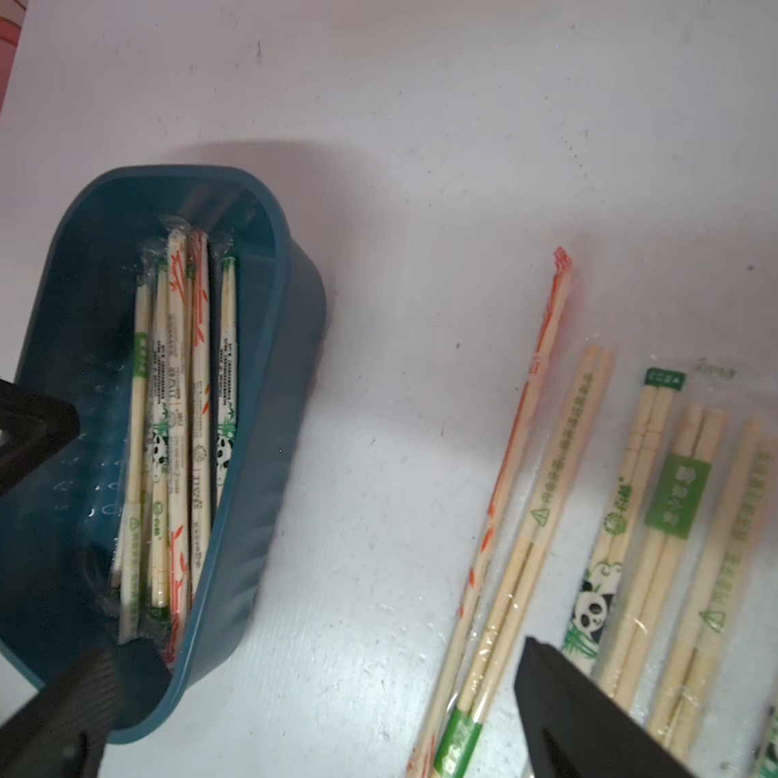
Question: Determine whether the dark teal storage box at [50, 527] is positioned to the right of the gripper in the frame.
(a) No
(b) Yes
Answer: a

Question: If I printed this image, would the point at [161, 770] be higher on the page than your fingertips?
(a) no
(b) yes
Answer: a

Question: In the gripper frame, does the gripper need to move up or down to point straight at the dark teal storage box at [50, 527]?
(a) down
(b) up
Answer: a

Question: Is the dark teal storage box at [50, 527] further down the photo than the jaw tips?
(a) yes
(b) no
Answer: b

